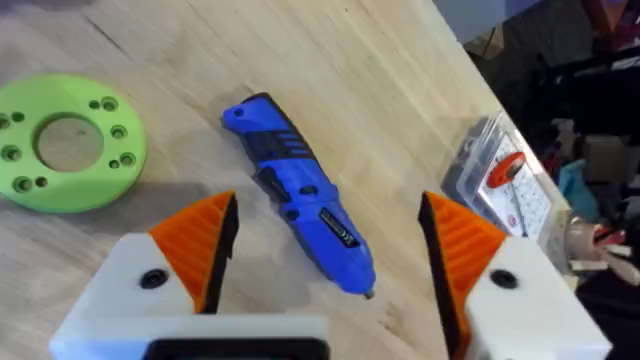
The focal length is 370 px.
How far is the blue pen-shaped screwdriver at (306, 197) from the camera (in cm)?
31.4
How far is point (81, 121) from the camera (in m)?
0.243
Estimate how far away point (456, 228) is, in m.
0.148
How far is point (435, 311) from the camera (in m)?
0.447
